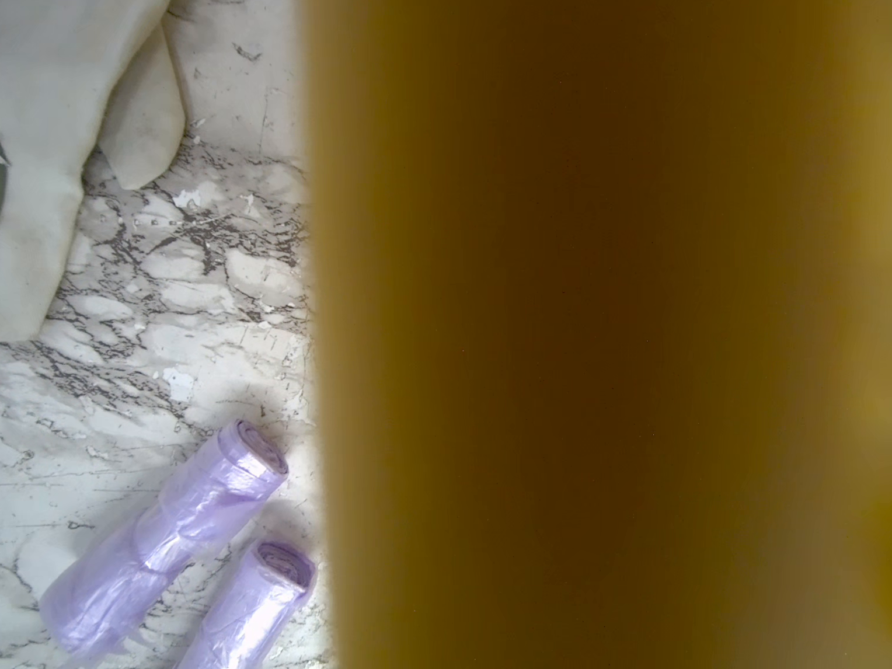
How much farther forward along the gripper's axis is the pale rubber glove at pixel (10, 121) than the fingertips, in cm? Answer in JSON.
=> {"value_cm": 13}
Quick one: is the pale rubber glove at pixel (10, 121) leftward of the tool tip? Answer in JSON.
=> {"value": true}
